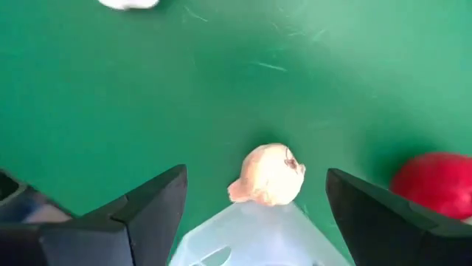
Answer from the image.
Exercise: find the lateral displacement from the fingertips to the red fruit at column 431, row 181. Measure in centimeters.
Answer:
For the red fruit at column 431, row 181: 10.8 centimeters right.
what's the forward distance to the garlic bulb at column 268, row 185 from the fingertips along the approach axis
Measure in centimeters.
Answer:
Around 4.2 centimeters forward.
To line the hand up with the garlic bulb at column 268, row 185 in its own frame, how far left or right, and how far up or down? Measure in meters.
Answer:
It's 0.010 meters right and 0.032 meters down.
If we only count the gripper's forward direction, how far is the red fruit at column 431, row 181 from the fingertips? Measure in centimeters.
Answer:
Still 3.0 centimeters.
